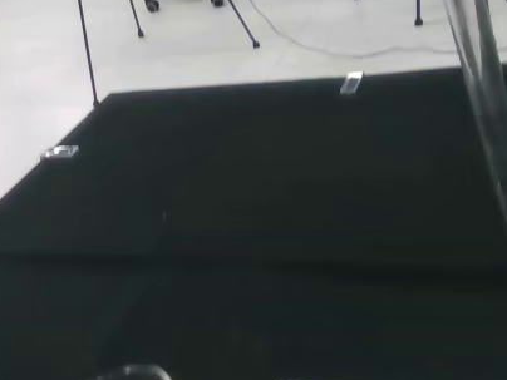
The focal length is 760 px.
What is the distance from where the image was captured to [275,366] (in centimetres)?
53.7

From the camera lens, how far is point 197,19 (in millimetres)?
3383

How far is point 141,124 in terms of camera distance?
925 millimetres

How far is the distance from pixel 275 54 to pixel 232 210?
218.8 centimetres

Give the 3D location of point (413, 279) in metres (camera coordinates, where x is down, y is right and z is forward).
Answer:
(0.067, 0.120, 0.575)

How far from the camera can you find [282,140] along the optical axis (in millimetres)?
804

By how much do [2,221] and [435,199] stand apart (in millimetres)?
449

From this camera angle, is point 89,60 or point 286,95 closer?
point 286,95

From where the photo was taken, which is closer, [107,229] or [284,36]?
[107,229]

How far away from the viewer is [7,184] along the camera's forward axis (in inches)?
99.79

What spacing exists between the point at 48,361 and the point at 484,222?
0.360m

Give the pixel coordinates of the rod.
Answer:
(496, 151)

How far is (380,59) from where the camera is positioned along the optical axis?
101.69 inches

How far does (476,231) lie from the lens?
60.2 centimetres

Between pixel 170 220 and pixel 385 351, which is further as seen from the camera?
pixel 170 220

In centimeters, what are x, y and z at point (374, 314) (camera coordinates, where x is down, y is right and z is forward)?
(9.1, 8.7, 55.4)

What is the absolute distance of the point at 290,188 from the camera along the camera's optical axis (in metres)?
0.722

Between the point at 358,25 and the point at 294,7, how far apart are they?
0.439 metres
